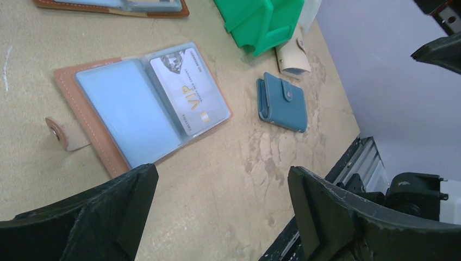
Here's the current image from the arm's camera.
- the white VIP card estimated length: 3.5 in
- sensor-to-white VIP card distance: 10.0 in
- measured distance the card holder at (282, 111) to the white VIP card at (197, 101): 6.2 in
